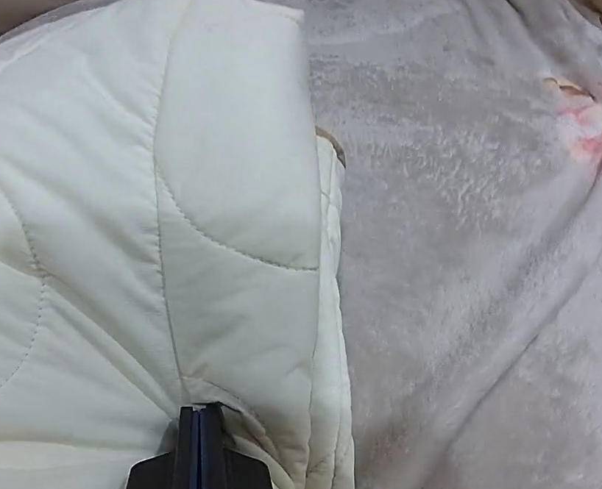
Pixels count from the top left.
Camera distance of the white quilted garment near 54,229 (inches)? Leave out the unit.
4.3

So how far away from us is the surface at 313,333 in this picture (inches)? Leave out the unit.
4.7

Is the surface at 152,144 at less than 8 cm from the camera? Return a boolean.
False

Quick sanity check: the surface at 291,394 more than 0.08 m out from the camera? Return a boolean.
True

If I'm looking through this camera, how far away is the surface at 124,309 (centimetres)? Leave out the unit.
11.1

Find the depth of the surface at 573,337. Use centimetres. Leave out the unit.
17.8

